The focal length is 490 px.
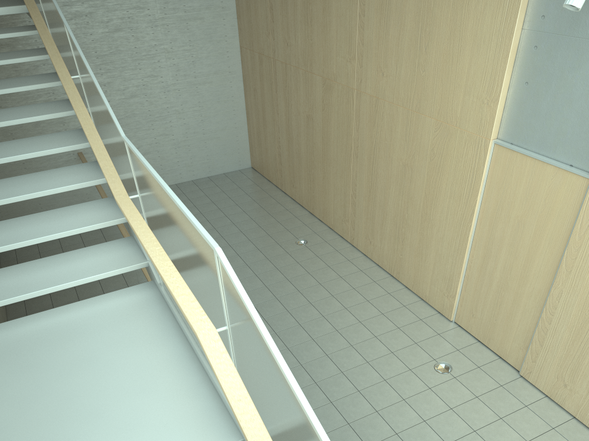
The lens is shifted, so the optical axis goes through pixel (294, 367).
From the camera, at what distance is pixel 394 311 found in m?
5.95

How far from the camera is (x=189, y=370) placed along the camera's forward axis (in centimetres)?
294

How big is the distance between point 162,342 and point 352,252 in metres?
4.50

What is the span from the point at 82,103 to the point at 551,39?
3482 millimetres

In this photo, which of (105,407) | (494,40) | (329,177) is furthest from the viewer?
(329,177)

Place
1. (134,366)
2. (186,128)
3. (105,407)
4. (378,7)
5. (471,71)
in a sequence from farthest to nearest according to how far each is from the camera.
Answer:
(186,128), (378,7), (471,71), (134,366), (105,407)

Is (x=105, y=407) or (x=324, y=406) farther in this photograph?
(x=324, y=406)

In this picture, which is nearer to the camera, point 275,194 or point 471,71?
point 471,71

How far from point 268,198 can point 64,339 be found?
240 inches

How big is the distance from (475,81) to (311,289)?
291 cm

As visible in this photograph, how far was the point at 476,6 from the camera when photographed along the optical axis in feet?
13.3

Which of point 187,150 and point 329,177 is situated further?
point 187,150

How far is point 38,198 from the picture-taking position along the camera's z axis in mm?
8291

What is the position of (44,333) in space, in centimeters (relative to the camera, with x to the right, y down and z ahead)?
(-167, -22, 327)

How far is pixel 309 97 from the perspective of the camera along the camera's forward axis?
6.89 m

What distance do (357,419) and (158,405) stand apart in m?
2.40

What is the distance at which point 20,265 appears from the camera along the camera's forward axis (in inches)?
145

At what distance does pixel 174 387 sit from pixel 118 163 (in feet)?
5.74

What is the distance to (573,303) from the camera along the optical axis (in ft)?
13.7

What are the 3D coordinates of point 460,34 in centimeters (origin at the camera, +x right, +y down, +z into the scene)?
(146, -292, 430)

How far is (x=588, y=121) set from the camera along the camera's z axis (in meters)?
3.64

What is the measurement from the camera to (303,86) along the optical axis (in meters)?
6.92

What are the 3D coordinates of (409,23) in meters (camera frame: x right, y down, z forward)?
(1.12, -3.36, 4.78)
